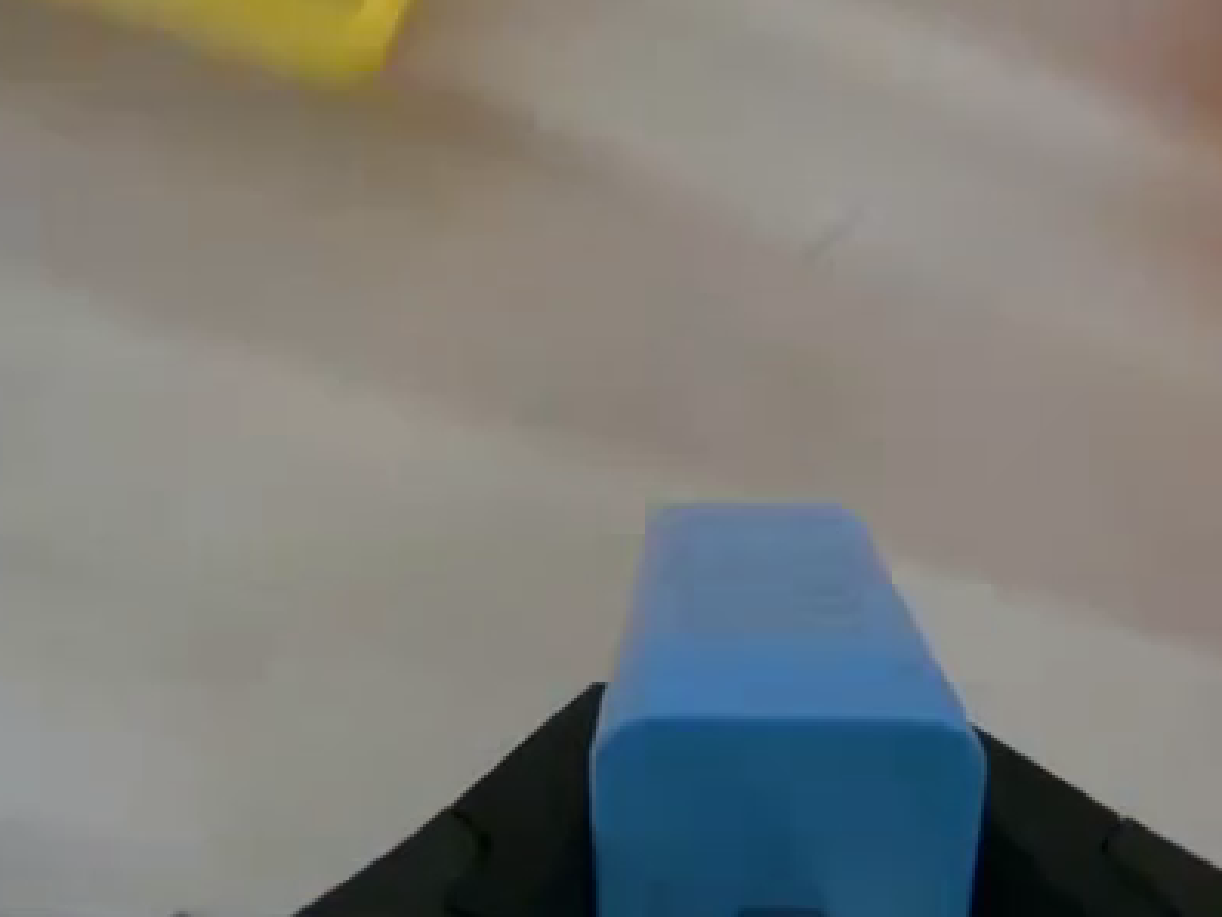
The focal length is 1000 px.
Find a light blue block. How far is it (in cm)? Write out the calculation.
Position in the image: (785, 761)
Edges: (594, 804), (982, 804)
Size in pixels = 982 − 594 = 388 px
True size ≈ 2.7 cm
Distance from the camera = focal length × true size / size in pixels = 1000 × 2.7 / 388 = 7.0 cm
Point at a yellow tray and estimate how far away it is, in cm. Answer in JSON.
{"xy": [313, 35], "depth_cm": 17.3}
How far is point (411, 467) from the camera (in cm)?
18.4
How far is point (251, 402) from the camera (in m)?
0.18
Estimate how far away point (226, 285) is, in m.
0.18
